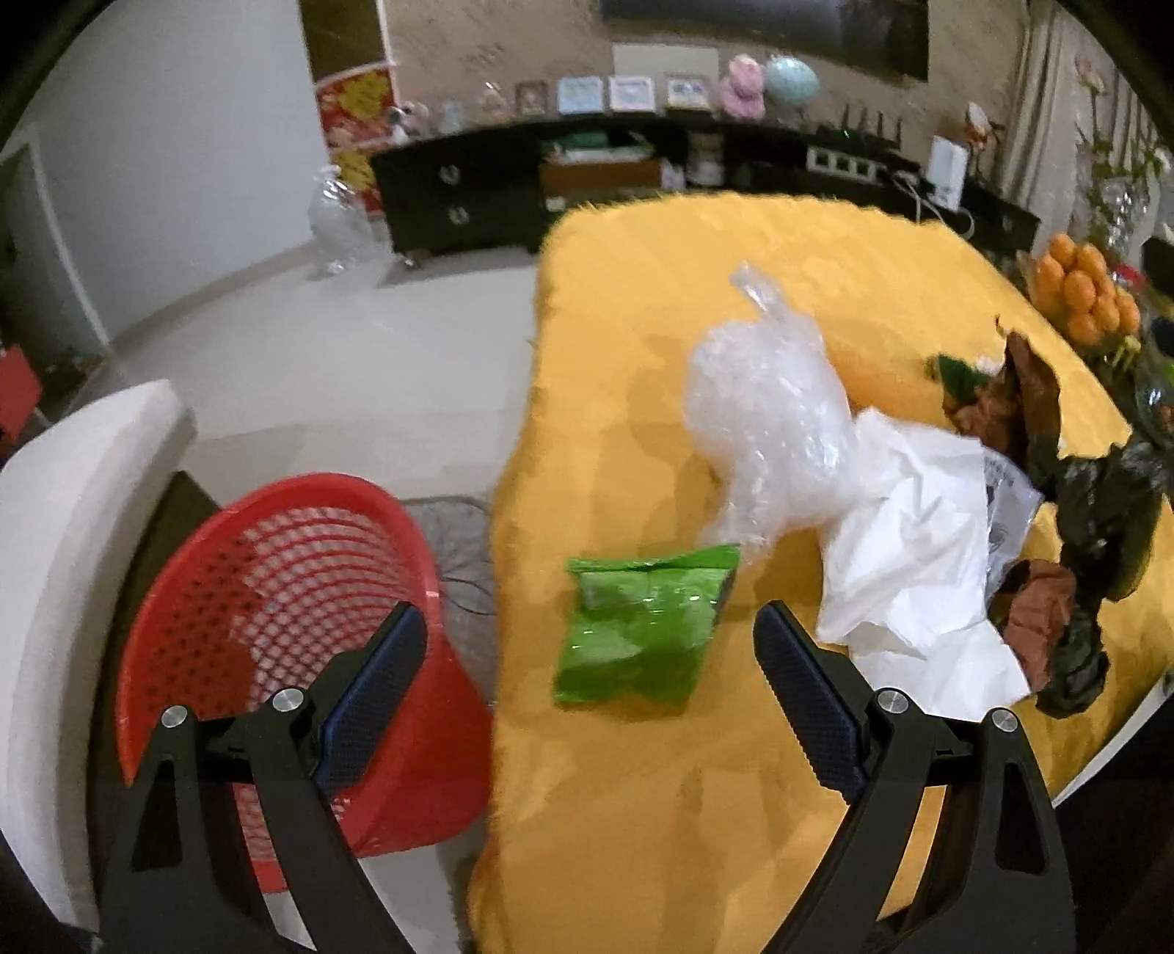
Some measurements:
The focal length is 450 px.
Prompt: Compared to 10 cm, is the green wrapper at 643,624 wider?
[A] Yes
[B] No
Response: [B] No

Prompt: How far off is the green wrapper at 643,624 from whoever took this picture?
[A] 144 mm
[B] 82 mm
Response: [A] 144 mm

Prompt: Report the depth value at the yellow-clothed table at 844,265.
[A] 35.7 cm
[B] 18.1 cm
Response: [A] 35.7 cm

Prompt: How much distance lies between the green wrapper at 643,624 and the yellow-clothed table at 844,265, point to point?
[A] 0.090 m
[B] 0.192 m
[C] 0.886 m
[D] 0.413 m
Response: [D] 0.413 m

